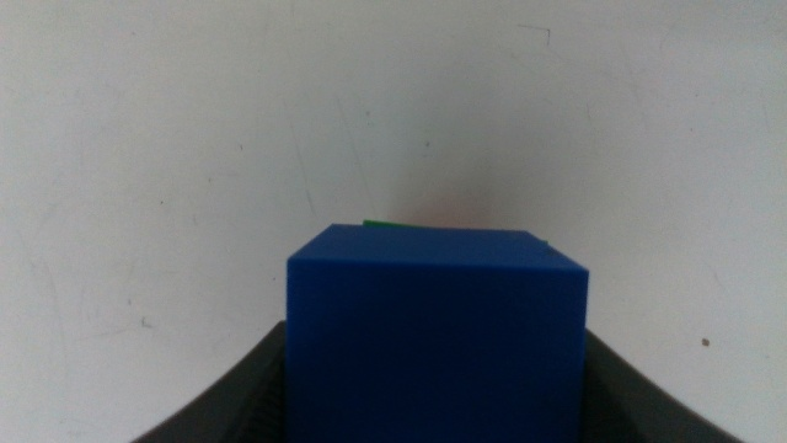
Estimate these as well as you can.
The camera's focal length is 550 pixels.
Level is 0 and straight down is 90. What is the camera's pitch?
84 deg
